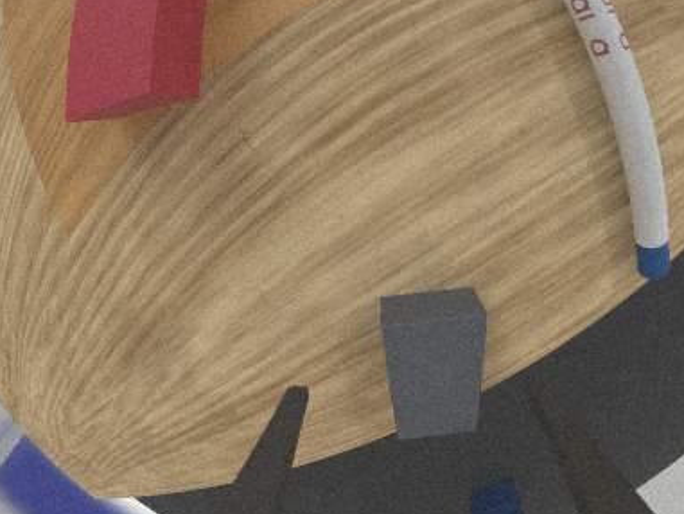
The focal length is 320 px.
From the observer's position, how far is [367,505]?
1710 mm

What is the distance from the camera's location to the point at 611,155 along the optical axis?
7.4cm

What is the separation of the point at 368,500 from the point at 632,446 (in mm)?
2110

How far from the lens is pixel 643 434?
1301 millimetres

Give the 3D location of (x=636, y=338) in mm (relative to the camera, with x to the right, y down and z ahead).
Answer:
(1433, 402, 1024)

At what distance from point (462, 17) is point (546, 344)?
0.394 feet

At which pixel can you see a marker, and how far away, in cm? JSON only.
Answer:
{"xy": [616, 90], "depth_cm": 5.7}

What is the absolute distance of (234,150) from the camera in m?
0.090

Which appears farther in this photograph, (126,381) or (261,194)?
(126,381)

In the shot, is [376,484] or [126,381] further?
[376,484]

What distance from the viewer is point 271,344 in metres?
0.115

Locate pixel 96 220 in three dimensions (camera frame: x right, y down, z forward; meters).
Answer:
(-0.105, -0.016, 0.106)

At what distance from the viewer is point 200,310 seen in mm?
114

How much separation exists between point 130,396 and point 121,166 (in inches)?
5.18

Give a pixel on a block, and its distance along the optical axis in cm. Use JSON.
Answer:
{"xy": [435, 360], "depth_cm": 8.8}

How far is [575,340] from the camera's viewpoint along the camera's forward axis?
1.063 m

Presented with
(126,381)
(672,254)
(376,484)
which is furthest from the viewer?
(376,484)

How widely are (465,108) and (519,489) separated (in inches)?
100.60

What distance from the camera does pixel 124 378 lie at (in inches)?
5.53
